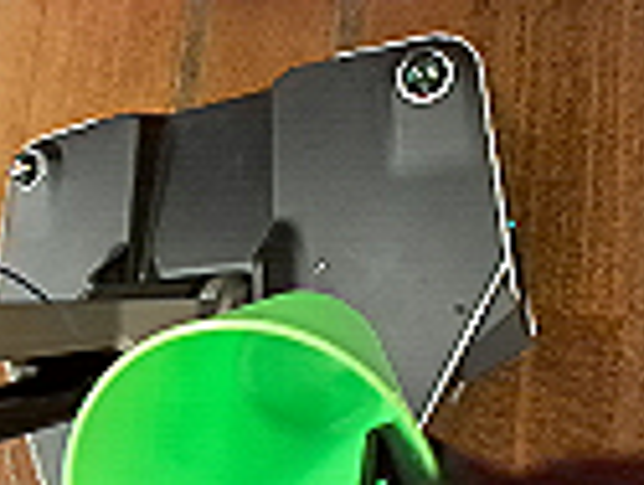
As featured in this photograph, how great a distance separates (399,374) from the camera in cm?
43.3

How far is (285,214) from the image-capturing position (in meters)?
0.508

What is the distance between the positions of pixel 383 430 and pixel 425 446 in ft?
0.047

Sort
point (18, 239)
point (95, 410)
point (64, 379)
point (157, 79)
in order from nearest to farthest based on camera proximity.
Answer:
point (95, 410) < point (64, 379) < point (18, 239) < point (157, 79)

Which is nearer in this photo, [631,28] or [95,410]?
[95,410]

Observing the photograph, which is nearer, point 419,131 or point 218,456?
point 218,456

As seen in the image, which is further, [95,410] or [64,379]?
[64,379]

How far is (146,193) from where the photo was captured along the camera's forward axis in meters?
0.585

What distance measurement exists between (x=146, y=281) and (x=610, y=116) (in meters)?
0.650

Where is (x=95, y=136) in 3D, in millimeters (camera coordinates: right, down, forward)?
(-293, -137, 607)

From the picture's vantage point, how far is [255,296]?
0.474 meters

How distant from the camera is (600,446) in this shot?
0.612 meters

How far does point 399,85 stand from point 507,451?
513mm

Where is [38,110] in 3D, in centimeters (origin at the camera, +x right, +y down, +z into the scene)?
(-62.3, -29.0, 103.2)

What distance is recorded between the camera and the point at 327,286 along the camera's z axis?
476 mm

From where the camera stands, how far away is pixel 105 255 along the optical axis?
0.569 m

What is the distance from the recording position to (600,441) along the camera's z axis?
23.97 inches

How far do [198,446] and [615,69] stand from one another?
729mm

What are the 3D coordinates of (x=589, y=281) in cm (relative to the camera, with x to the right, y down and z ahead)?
(36.5, 5.3, 62.9)

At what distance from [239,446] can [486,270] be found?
31.5cm

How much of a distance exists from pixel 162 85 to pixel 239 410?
0.876 metres

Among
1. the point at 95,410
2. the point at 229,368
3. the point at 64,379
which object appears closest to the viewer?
the point at 95,410

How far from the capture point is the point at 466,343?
404 mm
